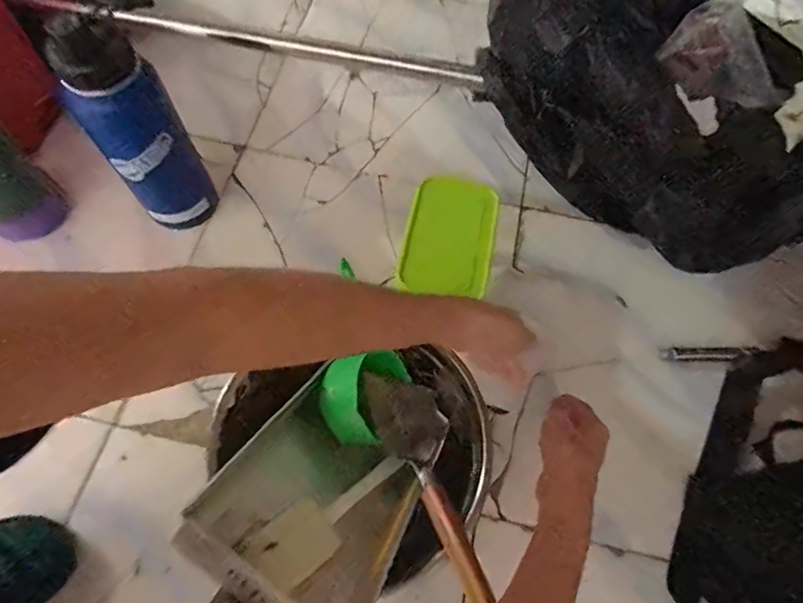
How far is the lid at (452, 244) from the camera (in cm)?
51.2
